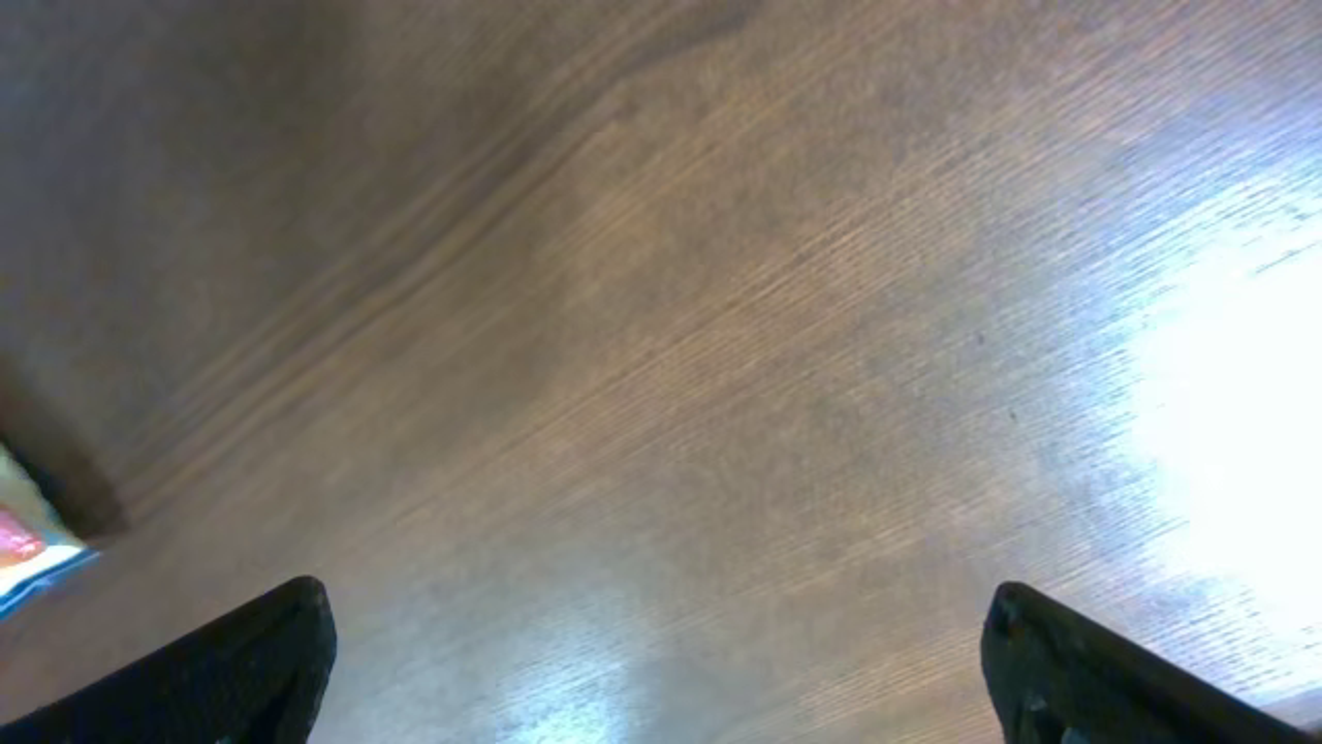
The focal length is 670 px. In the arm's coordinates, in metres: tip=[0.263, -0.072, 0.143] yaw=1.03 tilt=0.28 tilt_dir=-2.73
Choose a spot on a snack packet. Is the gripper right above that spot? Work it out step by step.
Snack packet: pixel (44, 550)
Spot straight below the gripper: (755, 356)
Gap right in the image ~ -0.333 m
Gap up in the image ~ -0.110 m
Image right, in the arm's axes = (cos(yaw), sin(yaw)) = (cos(1.03), sin(1.03)) = (0.515, 0.857)
Image up, in the arm's axes = (-sin(yaw), cos(yaw)) = (-0.857, 0.515)
Move = gap right * image right + gap up * image up = -0.333 * (0.515, 0.857) + (-0.110) * (-0.857, 0.515) = (-0.077, -0.342) m
Target = tip + move = (0.263, -0.072) + (-0.077, -0.342) = (0.186, -0.414) m
Distance to move = sqrt((-0.077)**2 + (-0.342)**2) = 0.351 m
Lined up (within 0.02 m)? 0.351 >= 0.02, so no
